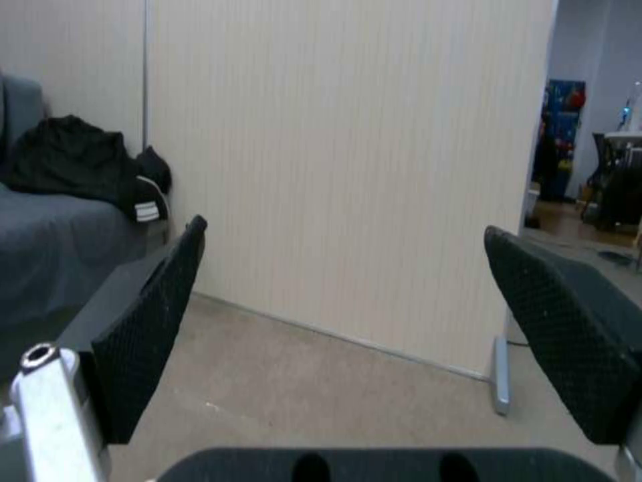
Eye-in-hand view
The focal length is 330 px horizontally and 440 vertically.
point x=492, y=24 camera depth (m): 0.88
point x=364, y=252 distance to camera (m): 1.05
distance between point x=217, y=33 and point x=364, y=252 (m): 0.74
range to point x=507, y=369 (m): 0.91
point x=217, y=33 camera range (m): 1.10
